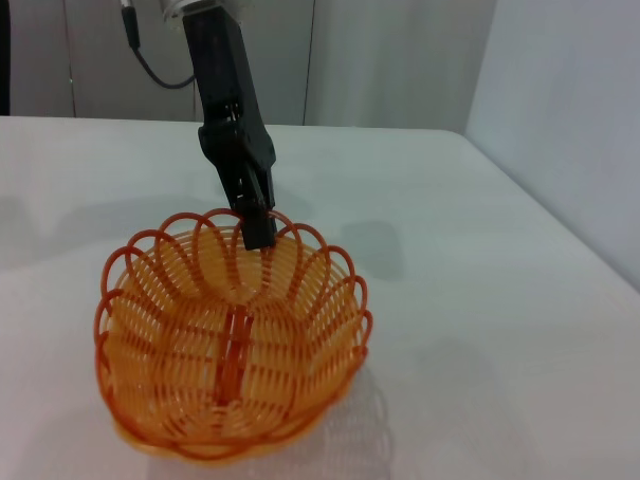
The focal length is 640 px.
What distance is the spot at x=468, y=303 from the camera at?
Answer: 0.521 m.
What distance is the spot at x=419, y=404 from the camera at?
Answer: 0.417 m.
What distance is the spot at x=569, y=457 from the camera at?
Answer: 0.395 m.
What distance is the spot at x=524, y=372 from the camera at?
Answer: 0.456 m.
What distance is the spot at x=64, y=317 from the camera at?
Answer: 0.451 m.
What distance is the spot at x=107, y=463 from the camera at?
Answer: 0.354 m.
